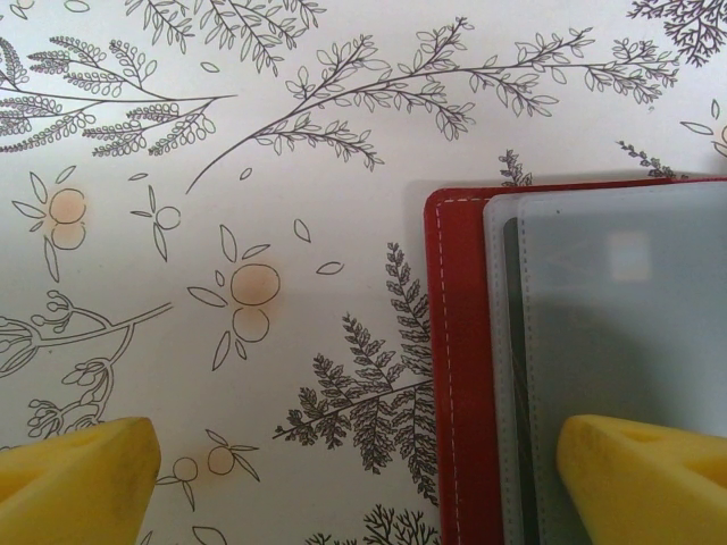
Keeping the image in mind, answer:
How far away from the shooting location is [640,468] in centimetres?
7.3

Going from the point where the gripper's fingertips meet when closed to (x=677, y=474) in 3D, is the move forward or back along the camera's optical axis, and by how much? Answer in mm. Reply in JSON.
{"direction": "back", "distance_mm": 27}

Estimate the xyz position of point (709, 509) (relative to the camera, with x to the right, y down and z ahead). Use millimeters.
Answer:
(48, 33, 61)

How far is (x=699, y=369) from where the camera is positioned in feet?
0.308

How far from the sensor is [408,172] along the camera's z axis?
114mm

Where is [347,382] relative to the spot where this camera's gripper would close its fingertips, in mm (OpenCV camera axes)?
(-7, -8, 13)

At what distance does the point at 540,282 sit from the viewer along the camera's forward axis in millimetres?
96

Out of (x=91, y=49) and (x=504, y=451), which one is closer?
(x=504, y=451)

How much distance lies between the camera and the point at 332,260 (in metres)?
0.112

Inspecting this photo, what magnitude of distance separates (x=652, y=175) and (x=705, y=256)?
0.024 meters

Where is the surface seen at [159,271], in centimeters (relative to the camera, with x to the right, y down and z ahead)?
(-5.4, 0.0, 11.5)

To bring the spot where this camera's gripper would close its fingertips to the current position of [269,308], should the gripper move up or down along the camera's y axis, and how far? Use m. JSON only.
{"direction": "up", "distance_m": 0.026}

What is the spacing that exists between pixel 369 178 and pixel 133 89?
0.239 feet

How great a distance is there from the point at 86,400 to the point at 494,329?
0.336 ft

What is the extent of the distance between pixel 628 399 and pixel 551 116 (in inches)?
2.78

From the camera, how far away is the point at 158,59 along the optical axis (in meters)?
0.125

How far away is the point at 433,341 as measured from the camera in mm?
105

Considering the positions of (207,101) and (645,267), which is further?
(207,101)

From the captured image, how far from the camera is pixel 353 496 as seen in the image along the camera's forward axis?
0.103 m

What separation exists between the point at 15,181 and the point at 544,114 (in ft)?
0.477

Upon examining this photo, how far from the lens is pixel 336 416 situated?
106 mm

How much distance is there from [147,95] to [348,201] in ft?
0.216

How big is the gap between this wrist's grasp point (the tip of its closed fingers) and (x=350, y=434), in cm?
1.3

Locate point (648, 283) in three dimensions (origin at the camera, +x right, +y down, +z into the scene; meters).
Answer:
(0.061, 0.002, 0.095)
